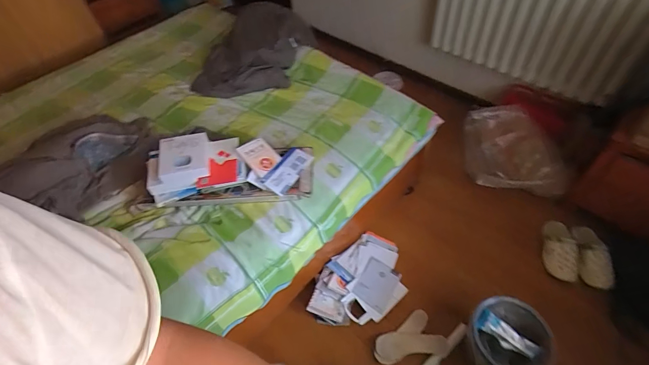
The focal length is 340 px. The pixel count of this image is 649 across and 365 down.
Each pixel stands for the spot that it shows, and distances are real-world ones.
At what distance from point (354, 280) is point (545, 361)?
685mm

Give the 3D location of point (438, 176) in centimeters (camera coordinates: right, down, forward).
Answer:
(59.1, -3.0, 177.7)

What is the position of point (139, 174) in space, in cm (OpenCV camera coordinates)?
(-71.3, -3.0, 132.6)

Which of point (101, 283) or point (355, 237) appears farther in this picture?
point (355, 237)

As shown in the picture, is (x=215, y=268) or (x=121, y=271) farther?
(x=215, y=268)

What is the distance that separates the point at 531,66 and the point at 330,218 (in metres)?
1.278

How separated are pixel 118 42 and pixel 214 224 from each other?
136.8 centimetres

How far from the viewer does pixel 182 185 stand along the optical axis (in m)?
1.192

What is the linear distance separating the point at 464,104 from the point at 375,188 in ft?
2.804

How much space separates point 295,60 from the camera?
168.4cm

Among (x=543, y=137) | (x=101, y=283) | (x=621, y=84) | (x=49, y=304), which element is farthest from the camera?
(x=543, y=137)

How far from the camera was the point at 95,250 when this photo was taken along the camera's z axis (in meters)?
0.257

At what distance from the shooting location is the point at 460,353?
123.2 centimetres

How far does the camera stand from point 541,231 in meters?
1.510

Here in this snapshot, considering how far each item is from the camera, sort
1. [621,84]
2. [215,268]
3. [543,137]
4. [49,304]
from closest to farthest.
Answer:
[49,304], [215,268], [621,84], [543,137]

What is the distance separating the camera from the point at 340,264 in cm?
148.8

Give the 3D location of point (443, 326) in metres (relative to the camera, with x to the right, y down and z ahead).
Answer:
(0.499, 0.603, 1.443)

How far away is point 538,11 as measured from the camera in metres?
1.544

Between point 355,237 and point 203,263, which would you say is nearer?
point 203,263

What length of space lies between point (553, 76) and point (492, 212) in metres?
0.696

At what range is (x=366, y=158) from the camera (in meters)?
1.400

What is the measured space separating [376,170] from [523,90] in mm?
960

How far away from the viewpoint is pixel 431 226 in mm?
1693
